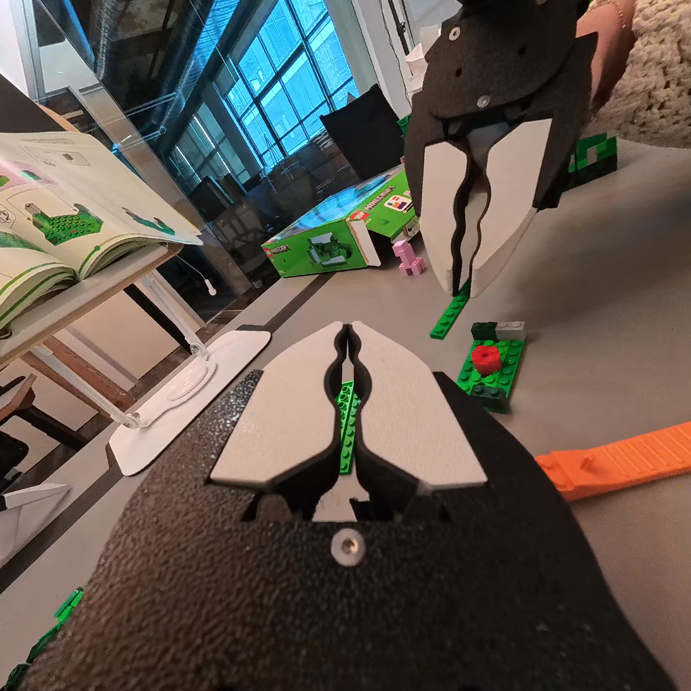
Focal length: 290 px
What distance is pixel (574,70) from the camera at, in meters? 0.136 m
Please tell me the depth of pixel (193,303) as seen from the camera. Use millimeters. 3625 mm
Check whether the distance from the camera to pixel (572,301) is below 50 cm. yes
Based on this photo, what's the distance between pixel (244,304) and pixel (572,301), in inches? 138.7 in
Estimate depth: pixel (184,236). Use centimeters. 38.3 cm
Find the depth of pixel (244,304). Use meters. 3.422 m
